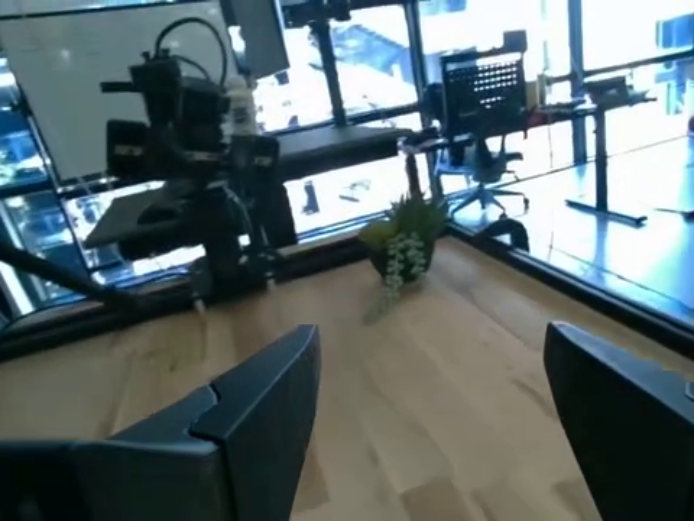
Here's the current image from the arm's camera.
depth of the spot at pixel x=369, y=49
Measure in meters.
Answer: 3.46 meters.
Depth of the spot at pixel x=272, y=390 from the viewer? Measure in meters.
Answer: 0.08 meters.
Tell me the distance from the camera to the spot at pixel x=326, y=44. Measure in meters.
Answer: 1.61 meters.
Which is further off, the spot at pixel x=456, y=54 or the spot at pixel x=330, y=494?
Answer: The spot at pixel x=456, y=54.
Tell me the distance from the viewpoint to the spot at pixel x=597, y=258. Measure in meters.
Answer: 2.56 meters.
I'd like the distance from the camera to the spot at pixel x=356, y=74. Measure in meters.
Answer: 3.49 meters.
